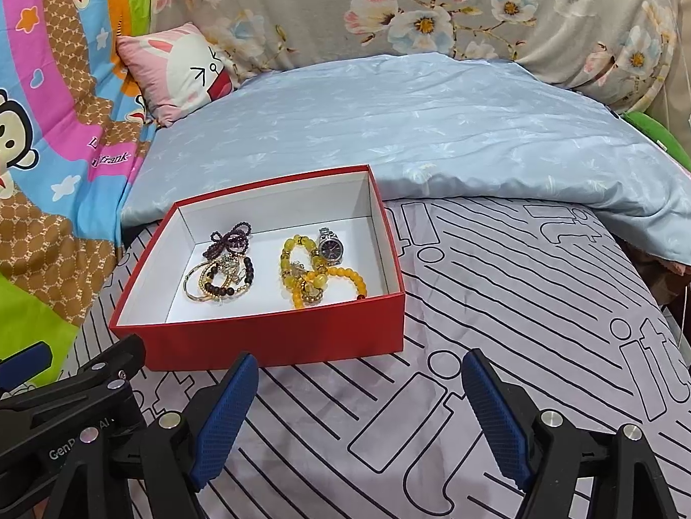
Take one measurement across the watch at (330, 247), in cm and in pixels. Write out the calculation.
Real size ≈ 3.3 cm
Opposite edges: (330, 230), (330, 265)
Size in the image = 265 - 230 = 35 px
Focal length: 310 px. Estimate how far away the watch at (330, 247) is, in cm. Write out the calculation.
Depth = focal length × real size / size in the image = 310 × 3.3 / 35 = 29.2 cm
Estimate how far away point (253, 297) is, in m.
0.283
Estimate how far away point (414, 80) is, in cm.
72.6
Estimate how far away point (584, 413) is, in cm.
17.0
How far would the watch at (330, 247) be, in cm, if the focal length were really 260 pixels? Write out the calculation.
Depth = focal length × real size / size in the image = 260 × 3.3 / 35 = 24.5 cm
